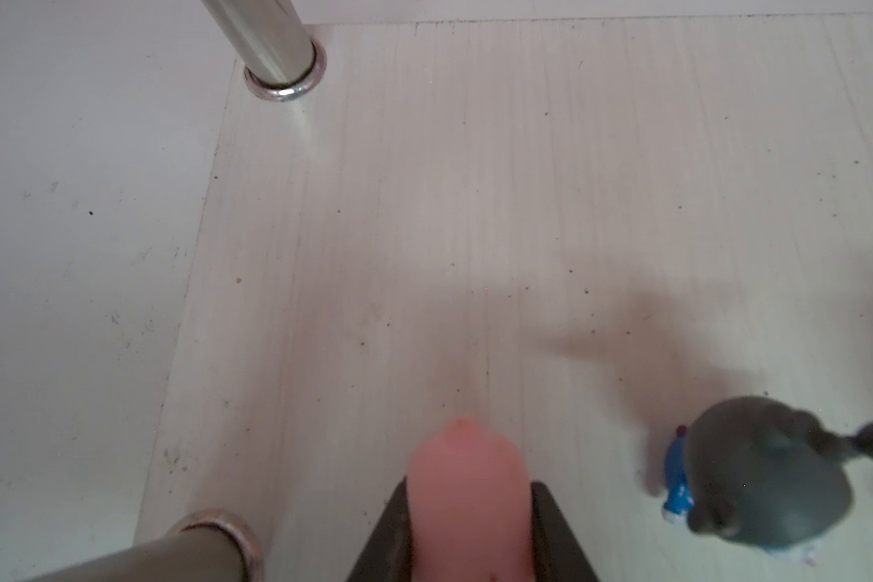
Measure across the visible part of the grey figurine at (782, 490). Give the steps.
Actual size ≈ 2.8 cm
Opposite edges: (771, 553), (798, 409)
Size in the image = √((798 − 771)² + (553 − 409)²) = 147 px
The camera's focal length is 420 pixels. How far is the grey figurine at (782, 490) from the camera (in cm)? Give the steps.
Depth = focal length × actual size ÷ size in the image = 420 × 2.8 ÷ 147 = 8.0 cm
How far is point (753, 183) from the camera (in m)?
0.144
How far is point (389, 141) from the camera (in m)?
0.151
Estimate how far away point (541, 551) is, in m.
0.077
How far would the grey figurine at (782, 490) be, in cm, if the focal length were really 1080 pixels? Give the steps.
Depth = focal length × actual size ÷ size in the image = 1080 × 2.8 ÷ 147 = 20.6 cm
